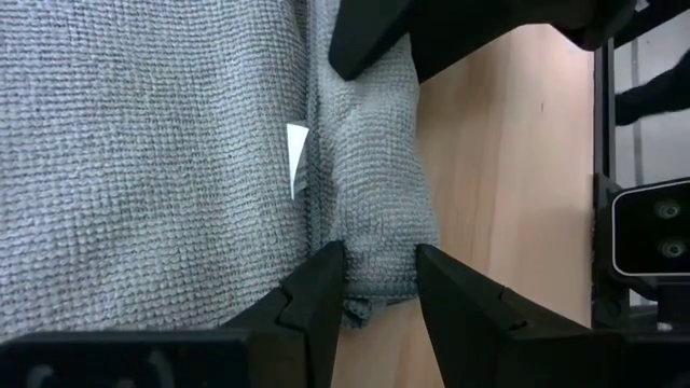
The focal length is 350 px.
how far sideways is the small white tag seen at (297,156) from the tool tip left 2.5 cm
